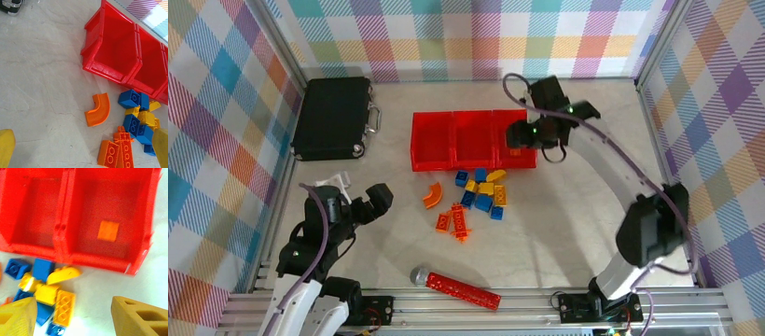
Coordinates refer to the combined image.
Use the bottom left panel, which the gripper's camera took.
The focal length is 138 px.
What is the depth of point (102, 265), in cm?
22.5
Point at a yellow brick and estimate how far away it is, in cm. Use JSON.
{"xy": [64, 306], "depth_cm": 25.7}
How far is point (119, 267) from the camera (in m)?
0.218
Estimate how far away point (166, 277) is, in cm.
23.4
